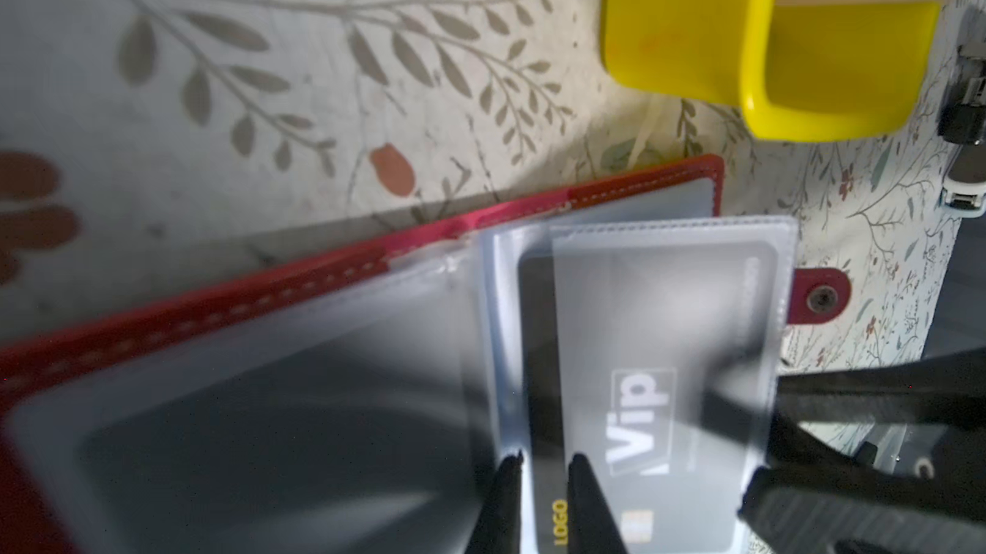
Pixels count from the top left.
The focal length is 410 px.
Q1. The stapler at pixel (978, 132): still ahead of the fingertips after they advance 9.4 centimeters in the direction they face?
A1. yes

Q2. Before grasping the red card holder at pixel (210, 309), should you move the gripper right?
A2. no

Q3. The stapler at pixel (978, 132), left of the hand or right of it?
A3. right

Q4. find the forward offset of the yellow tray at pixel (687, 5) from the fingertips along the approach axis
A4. 0.018 meters

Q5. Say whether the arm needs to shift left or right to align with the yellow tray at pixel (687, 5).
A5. right

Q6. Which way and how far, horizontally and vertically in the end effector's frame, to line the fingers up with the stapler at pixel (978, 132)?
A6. right by 0.300 meters; up by 0.026 meters

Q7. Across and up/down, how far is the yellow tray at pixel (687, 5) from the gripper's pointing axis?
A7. right by 0.025 meters; up by 0.091 meters

